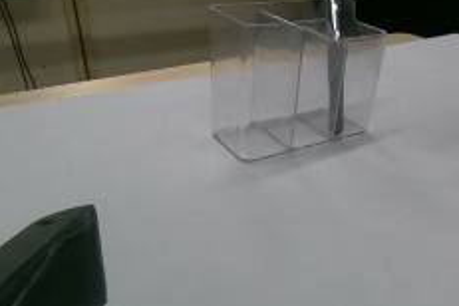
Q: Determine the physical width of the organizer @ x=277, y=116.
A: Approx. 5.3 inches.
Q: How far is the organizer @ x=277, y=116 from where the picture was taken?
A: Approx. 12.4 inches.
